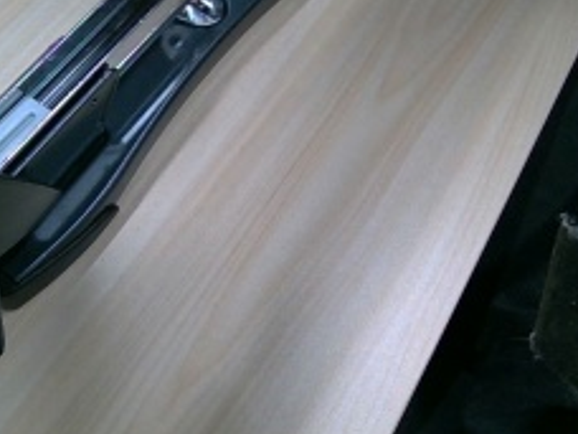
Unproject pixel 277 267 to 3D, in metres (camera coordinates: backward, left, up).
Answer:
(-0.202, 0.005, -0.019)

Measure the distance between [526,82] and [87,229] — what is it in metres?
0.202

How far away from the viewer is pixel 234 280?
0.644 feet

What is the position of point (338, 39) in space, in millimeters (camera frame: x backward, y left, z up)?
(-249, -21, 78)

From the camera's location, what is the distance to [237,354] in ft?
0.612

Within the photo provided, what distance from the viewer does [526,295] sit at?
0.869ft

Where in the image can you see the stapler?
(128,69)

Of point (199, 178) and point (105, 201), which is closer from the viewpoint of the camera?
point (105, 201)

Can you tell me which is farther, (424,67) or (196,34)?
(424,67)

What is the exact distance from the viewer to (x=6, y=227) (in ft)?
0.486

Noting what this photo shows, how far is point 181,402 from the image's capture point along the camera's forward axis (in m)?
0.176

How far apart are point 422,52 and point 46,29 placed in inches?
6.38

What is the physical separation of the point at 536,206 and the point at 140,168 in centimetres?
20.2

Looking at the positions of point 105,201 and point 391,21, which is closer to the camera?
point 105,201

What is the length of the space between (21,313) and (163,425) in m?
0.061

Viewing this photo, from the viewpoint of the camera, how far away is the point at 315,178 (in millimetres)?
219

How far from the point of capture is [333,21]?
25.2cm

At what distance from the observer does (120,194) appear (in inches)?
7.68
